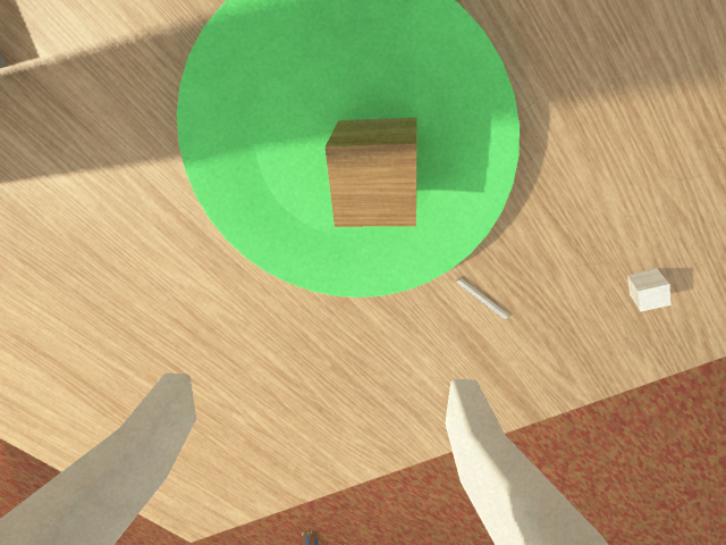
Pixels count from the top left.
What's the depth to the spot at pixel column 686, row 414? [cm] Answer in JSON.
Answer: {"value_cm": 177.4}
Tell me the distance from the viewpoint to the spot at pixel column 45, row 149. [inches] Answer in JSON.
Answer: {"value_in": 14.5}
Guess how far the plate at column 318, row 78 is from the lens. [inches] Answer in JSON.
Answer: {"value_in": 12.2}
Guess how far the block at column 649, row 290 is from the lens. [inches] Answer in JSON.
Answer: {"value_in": 14.2}
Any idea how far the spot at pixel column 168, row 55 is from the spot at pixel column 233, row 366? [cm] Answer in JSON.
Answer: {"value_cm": 32.3}
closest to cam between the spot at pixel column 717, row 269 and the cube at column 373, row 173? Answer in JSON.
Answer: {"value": "cube at column 373, row 173"}
